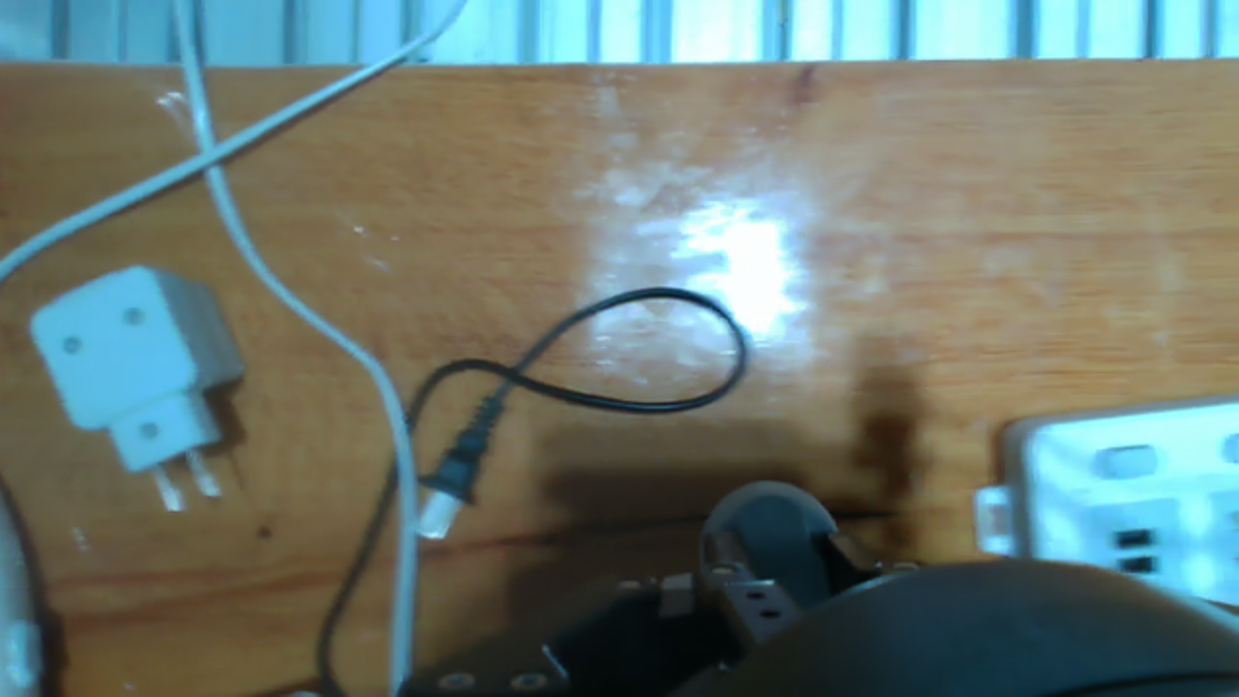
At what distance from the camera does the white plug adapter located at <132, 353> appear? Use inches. Roughly 11.2 in
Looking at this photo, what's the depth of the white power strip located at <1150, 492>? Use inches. Roughly 11.4 in
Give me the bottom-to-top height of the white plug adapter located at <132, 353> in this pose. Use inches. Roughly 1.8 in
